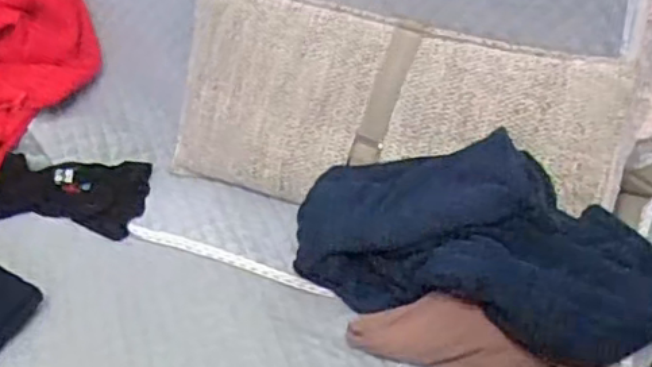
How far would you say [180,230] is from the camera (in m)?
1.096

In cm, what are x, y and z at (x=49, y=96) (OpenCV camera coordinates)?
(-46.2, -14.6, 128.7)

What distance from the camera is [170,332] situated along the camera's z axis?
968mm

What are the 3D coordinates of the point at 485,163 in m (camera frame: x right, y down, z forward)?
(0.194, -0.024, 0.942)

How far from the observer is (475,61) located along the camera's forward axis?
1009 millimetres

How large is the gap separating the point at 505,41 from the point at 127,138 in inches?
24.03

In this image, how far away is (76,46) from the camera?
1.289 metres

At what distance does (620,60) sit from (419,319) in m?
0.449

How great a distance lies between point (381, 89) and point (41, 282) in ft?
1.731

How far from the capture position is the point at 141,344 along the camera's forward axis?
95.4 cm

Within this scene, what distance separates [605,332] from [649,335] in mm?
52

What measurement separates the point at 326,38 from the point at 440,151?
0.730 ft

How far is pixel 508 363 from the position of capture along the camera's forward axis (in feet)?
2.844

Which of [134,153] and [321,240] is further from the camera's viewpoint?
[134,153]

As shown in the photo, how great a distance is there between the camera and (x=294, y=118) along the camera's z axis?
1.075m

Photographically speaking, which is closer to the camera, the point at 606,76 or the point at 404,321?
the point at 404,321

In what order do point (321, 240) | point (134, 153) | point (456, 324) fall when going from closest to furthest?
point (456, 324), point (321, 240), point (134, 153)

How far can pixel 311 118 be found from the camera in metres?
1.067

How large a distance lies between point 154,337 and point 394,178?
357 mm

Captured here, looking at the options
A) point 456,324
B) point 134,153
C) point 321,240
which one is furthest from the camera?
point 134,153

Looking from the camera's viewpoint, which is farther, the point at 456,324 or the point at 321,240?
the point at 321,240

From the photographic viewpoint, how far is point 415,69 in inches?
39.95

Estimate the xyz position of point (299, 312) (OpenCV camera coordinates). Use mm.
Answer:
(-34, 160, 967)
